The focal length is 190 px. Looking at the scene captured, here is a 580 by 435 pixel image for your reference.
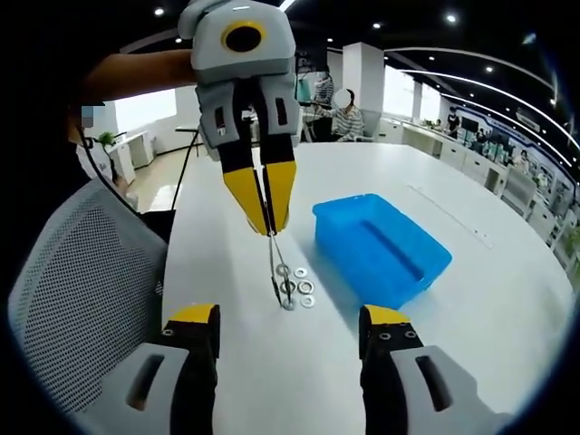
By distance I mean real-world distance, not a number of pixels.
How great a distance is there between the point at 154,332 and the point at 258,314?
14.5cm

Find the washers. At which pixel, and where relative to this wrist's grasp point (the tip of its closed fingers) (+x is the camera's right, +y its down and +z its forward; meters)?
[302, 286], offset (0.009, 0.013, 0.087)

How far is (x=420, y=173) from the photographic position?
0.553 m

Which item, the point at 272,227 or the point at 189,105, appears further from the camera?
the point at 189,105

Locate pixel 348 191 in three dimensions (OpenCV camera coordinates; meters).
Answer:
(0.127, -0.067, 0.409)

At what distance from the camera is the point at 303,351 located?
15.0cm

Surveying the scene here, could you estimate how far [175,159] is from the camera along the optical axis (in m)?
3.131

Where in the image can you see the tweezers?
[273,258]

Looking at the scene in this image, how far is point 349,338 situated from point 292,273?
105 mm

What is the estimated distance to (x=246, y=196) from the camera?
0.124 m

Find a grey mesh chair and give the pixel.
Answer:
[73,300]

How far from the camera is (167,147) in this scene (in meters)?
3.430

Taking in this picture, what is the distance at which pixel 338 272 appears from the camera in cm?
23.0

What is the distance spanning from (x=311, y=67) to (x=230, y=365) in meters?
2.105

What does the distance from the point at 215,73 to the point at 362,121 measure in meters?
2.332

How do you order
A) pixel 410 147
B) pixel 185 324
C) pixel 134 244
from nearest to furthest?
pixel 185 324 → pixel 134 244 → pixel 410 147

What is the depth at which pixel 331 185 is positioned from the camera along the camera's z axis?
1.411 feet

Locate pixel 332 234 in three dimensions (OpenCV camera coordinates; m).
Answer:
(0.049, 0.015, 0.225)

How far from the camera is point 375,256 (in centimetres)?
24.7

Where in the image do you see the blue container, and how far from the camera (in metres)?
(381, 246), 0.264 metres
